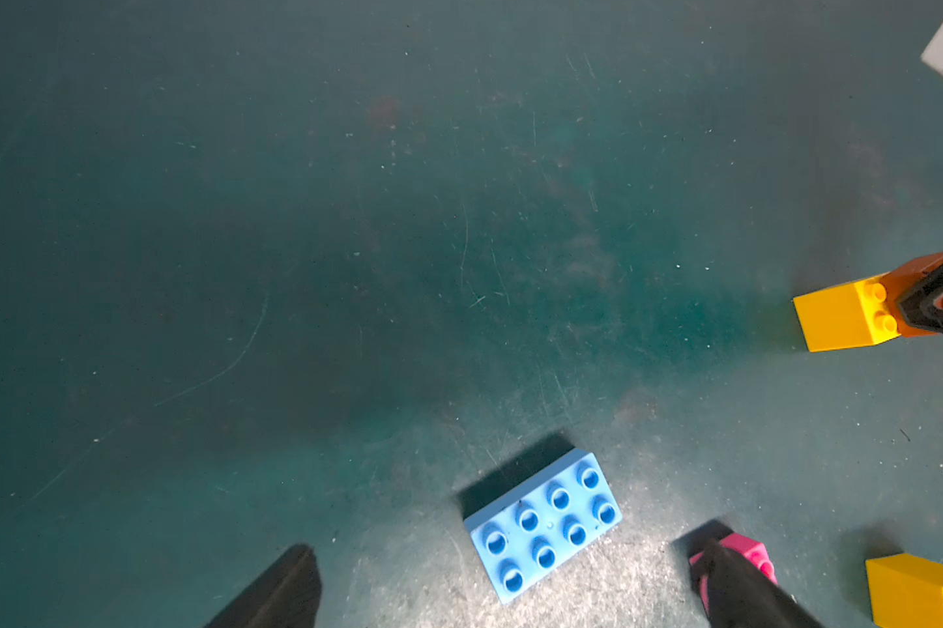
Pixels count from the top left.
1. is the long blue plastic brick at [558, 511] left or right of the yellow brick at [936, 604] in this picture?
Left.
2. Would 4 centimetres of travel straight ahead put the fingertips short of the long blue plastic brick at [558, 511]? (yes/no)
Yes.
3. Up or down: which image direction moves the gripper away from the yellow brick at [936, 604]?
Up.
